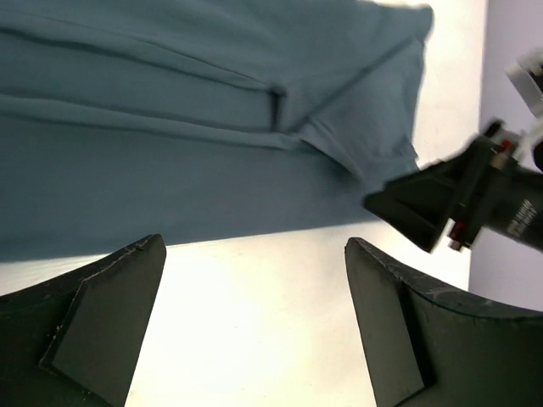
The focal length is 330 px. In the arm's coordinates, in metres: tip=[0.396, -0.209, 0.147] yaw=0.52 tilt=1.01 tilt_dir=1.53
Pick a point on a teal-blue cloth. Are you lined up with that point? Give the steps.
Teal-blue cloth: at (187, 120)
Where the gripper would land, going straight down: (148, 218)
Offset right in the picture ≈ 0.031 m
Offset up in the picture ≈ 0.074 m
Picture right, in the arm's axes = (cos(yaw), sin(yaw)) = (cos(0.52), sin(0.52)) = (0.868, 0.497)
Picture up, in the arm's axes = (-sin(yaw), cos(yaw)) = (-0.497, 0.868)
Move = offset right · picture right + offset up · picture up = 0.031 · (0.868, 0.497) + 0.074 · (-0.497, 0.868) = (-0.010, 0.080) m
New position = tip + move = (0.396, -0.209) + (-0.010, 0.080) = (0.386, -0.129) m
Distance to move = √((-0.010)² + 0.080²) = 0.081 m
Lined up (within 0.02 m)? 0.081 ≥ 0.02, so no
